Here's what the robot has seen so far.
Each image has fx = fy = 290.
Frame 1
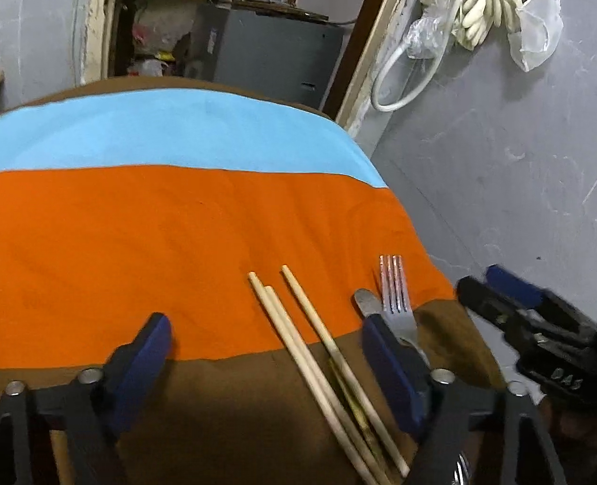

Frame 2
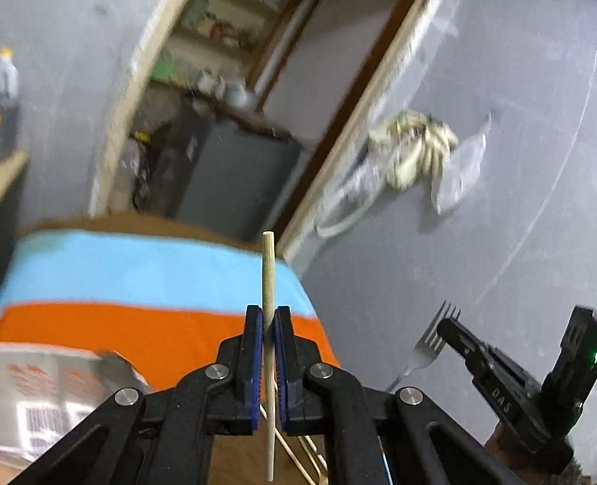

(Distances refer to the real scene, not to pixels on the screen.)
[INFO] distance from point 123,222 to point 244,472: 0.452 metres
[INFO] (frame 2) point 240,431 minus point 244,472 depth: -0.178 metres
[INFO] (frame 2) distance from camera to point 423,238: 0.861 metres
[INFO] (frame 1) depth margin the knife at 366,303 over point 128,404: 0.122 metres
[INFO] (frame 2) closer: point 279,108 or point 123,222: point 123,222
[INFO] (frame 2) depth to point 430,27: 0.774 metres
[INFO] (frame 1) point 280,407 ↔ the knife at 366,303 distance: 0.092 metres
